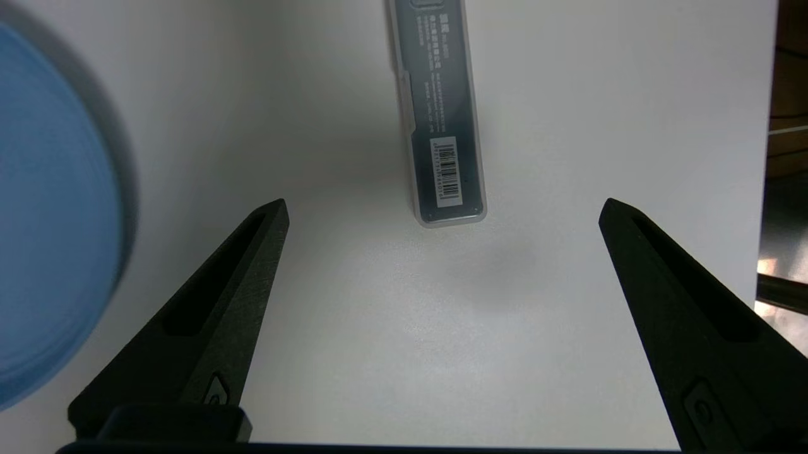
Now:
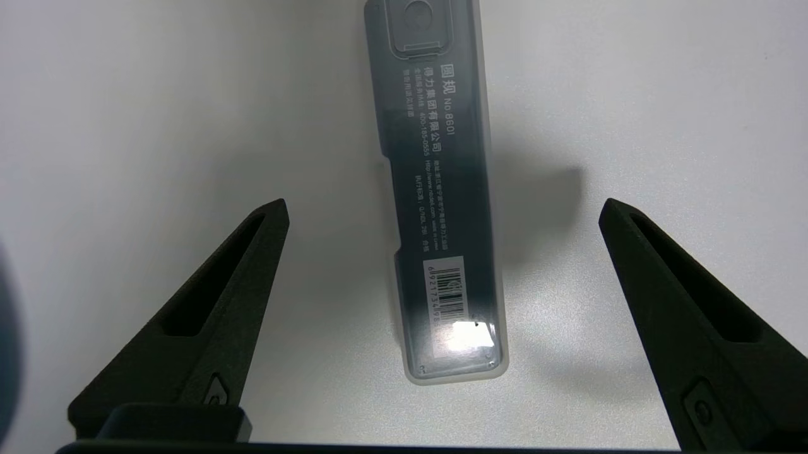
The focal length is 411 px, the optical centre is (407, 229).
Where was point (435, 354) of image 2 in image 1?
[438, 205]
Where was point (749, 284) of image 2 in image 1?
[640, 169]
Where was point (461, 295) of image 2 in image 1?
[454, 163]
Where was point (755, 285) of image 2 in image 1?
[644, 169]
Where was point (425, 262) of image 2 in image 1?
[431, 140]
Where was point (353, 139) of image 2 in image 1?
[380, 67]
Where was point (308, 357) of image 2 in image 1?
[346, 222]
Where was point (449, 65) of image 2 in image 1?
[445, 15]
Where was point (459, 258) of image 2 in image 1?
[453, 138]
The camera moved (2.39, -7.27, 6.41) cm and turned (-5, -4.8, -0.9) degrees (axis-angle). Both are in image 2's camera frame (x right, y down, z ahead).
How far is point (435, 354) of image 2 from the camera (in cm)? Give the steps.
In image 1: (438, 205)
Lens distortion: small
With the camera's turn undone = (438, 205) rotated by (5, 4.8, 0.9) degrees = (474, 169)
Parallax in y = 169 - 354 = -185 px
Pixels from centre = 169 - 229 = -60 px
Depth = (focal length * move down - pixels from centre * move ahead) / parallax = (411 * (-7.27) - (-60) * 6.41) / (-185) = (-2987.97 - (-384.6)) / (-185) = -2603.37 / (-185) = 14.1 cm
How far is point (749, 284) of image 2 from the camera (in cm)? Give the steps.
In image 1: (640, 169)
Lens distortion: small
With the camera's turn undone = (640, 169) rotated by (5, 4.8, 0.9) degrees = (694, 132)
Parallax in y = 132 - 284 = -152 px
Pixels from centre = 132 - 229 = -97 px
Depth = (focal length * move down - pixels from centre * move ahead) / parallax = (411 * (-7.27) - (-97) * 6.41) / (-152) = (-2987.97 - (-621.77)) / (-152) = -2366.2 / (-152) = 15.6 cm
